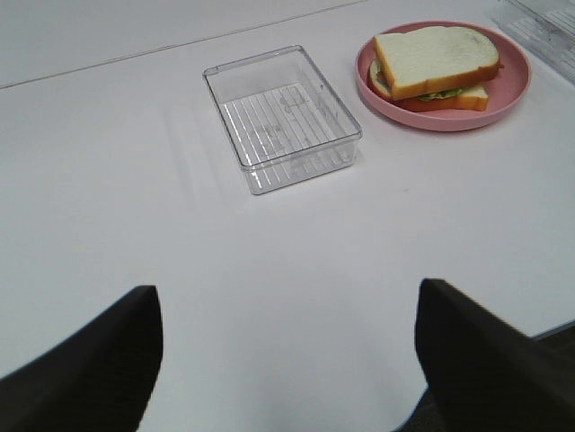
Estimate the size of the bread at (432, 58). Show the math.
Physical span ≈ 13.3 cm
Opposite edges: (383, 68), (494, 46)
Apparent span = sqrt((494 - 383)^2 + (68 - 46)^2) = 113 px
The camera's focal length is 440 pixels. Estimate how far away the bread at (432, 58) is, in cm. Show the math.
Distance = focal length * physical span / apparent span = 440 * 13.3 / 113 = 51.8 cm
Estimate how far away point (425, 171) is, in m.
0.483
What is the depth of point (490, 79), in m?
0.519
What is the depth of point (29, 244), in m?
0.456
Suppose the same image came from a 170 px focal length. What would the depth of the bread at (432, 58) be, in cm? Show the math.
Distance = focal length * physical span / apparent span = 170 * 13.3 / 113 = 20.0 cm
